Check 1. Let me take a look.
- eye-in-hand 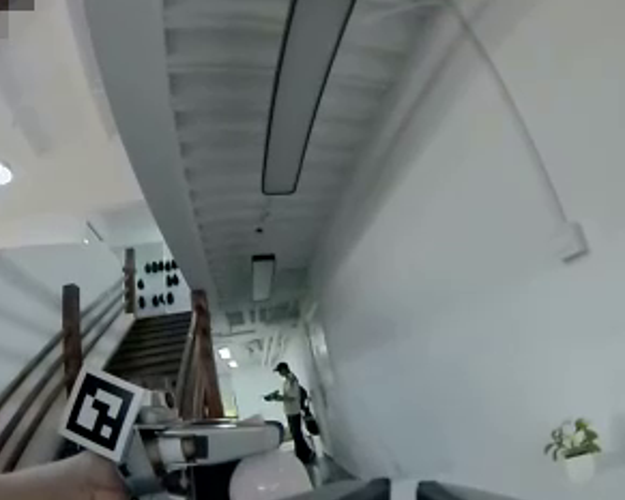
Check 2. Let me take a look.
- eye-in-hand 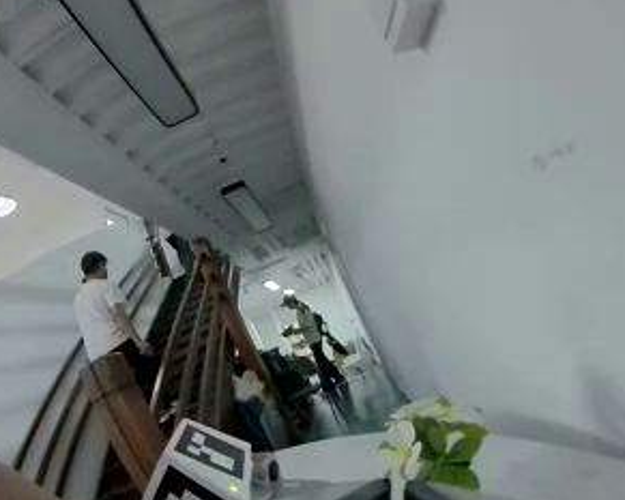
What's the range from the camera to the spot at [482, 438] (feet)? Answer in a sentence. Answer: The camera sees the spot at [482, 438] at a depth of 0.8 feet.
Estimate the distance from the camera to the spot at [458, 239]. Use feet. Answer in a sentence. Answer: Seen from the camera, the spot at [458, 239] lies at a depth of 1.7 feet.
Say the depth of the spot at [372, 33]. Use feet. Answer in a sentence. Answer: From the viewpoint of this photo, the spot at [372, 33] is 1.7 feet away.
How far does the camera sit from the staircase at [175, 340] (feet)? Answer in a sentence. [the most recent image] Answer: From the lens, the staircase at [175, 340] is about 6.5 feet away.
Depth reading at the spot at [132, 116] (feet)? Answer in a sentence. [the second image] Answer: Looking through the camera, the spot at [132, 116] is about 6.2 feet away.
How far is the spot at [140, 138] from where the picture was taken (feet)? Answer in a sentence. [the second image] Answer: The image puts the spot at [140, 138] at a depth of 6.8 feet.
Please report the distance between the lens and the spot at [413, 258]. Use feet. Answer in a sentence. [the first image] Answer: The scene depth at the spot at [413, 258] is 5.1 feet.
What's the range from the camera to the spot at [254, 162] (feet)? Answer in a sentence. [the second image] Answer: Seen from the camera, the spot at [254, 162] lies at a depth of 9.6 feet.
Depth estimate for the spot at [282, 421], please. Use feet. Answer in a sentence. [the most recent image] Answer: The spot at [282, 421] is at a depth of 8.9 feet.
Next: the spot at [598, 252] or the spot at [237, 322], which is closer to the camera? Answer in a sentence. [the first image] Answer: When the spot at [598, 252] and the spot at [237, 322] are compared by distance to the camera, the closer is the spot at [598, 252].
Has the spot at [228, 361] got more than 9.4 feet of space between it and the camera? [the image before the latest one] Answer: yes
